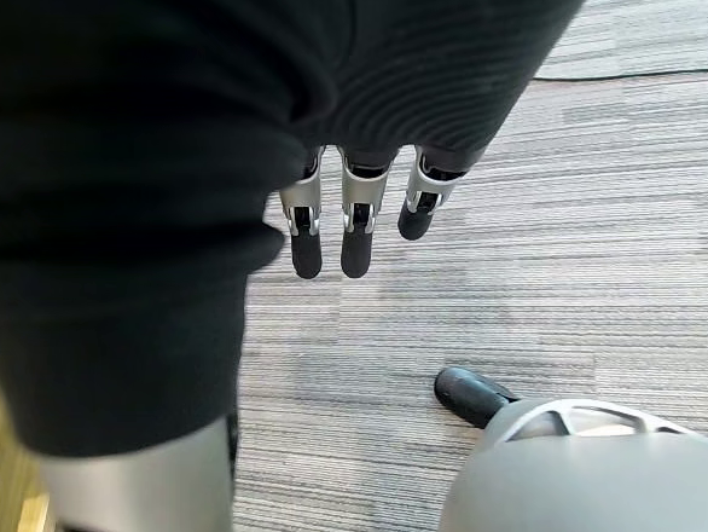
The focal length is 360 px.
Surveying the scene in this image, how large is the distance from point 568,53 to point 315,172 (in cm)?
75.1

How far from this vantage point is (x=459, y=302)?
0.573 meters

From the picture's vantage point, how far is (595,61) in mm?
647

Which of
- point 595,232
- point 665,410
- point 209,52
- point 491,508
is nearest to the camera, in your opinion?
point 209,52

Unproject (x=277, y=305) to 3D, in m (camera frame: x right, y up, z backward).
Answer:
(-0.139, -0.072, -0.649)

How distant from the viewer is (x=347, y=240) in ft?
0.536

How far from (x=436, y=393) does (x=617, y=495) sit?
1.385ft

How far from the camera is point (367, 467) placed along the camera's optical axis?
531 mm

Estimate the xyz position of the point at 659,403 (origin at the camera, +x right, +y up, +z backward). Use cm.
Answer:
(39.1, -17.7, -47.2)

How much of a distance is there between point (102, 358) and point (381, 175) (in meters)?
0.098

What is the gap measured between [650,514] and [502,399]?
400 millimetres

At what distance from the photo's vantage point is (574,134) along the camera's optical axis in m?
0.613

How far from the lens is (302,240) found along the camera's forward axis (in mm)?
145

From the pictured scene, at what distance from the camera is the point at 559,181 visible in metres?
0.595

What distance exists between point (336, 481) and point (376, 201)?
1.737 ft

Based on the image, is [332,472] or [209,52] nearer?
[209,52]

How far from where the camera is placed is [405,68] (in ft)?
0.209

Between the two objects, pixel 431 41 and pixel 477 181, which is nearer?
pixel 431 41

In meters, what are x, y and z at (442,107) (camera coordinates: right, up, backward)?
(0.017, 0.031, -0.073)

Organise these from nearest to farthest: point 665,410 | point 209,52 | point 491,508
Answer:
point 209,52
point 491,508
point 665,410

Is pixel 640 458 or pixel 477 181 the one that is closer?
pixel 640 458

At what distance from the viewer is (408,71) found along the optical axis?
6.4 centimetres

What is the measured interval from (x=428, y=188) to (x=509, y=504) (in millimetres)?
123
